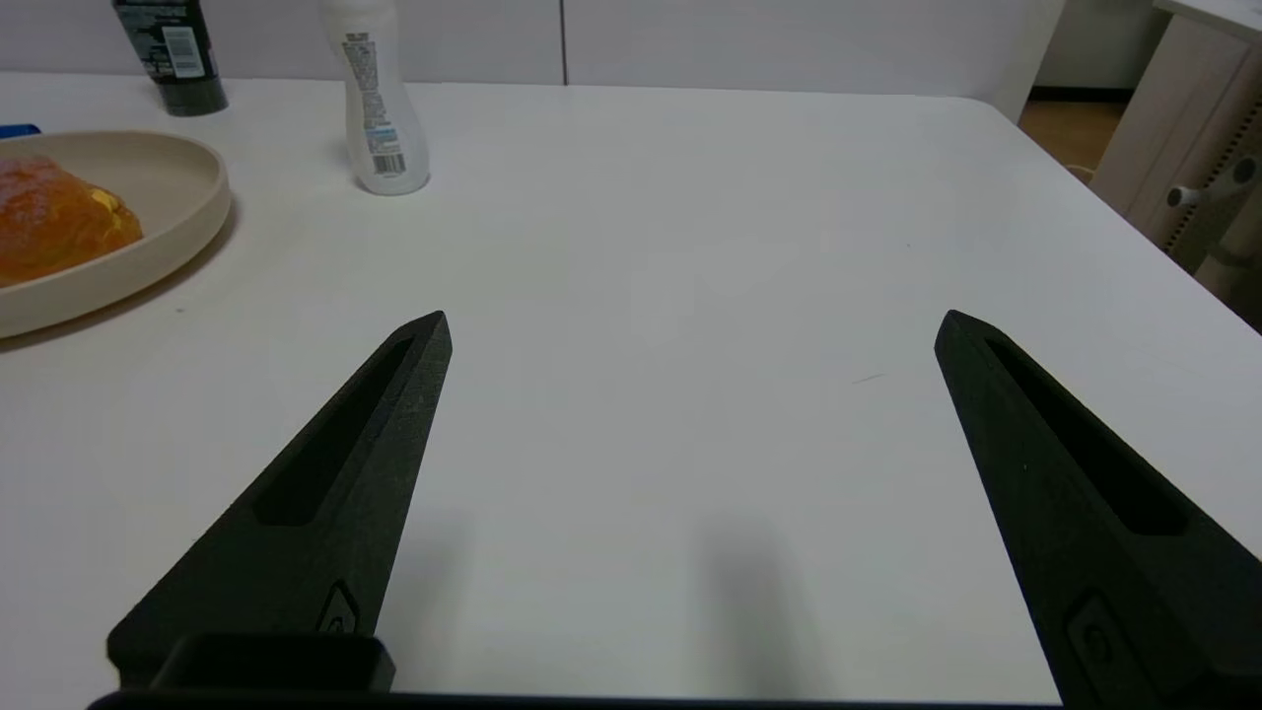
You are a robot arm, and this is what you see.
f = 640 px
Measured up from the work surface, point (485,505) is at 0.0 cm.
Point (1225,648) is 12.9 cm above the work surface.
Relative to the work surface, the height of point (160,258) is 2.0 cm.
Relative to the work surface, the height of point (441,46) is 3.1 cm.
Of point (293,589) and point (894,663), point (894,663) is lower.
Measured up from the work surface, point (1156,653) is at 12.4 cm.
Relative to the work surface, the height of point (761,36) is 4.7 cm.
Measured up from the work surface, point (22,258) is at 2.7 cm.
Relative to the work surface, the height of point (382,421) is 12.3 cm.
